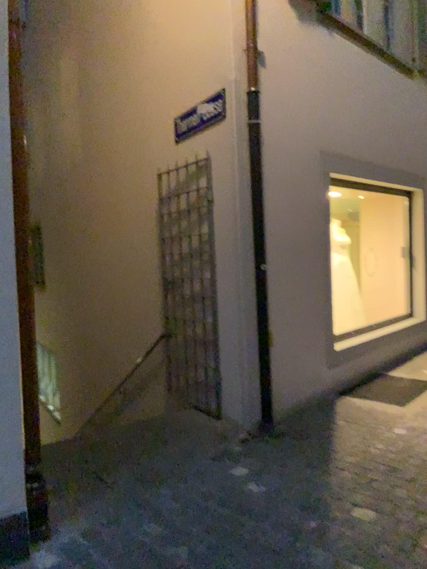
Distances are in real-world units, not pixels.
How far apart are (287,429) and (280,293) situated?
42.2 inches

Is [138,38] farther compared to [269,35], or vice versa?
[138,38]

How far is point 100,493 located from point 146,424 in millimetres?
1147

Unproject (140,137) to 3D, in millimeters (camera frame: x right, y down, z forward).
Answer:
(-716, -1389, 4699)

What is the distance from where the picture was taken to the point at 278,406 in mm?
3992

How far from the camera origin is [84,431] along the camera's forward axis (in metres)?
3.71

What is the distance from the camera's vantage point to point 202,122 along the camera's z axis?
3797 millimetres

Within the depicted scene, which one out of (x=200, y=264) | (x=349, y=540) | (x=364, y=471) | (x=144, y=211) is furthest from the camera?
(x=144, y=211)

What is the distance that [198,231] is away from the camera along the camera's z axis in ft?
13.1

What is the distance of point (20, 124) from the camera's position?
2262 millimetres

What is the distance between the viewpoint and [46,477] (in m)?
2.89

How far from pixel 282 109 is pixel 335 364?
2496 mm

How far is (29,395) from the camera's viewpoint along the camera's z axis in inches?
87.4

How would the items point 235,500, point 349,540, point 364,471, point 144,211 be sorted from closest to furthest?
point 349,540 → point 235,500 → point 364,471 → point 144,211

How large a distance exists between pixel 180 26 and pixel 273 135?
127 centimetres

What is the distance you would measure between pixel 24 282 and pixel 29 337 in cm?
27

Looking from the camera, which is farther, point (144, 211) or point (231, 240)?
point (144, 211)

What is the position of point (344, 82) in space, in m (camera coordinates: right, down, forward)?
(1.31, -1.95, 4.73)

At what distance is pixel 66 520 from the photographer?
244cm

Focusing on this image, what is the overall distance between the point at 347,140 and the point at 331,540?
146 inches

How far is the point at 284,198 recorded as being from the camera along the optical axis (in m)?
4.00

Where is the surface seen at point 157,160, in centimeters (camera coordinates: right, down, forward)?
(-52, -113, 452)

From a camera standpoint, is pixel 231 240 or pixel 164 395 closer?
pixel 231 240
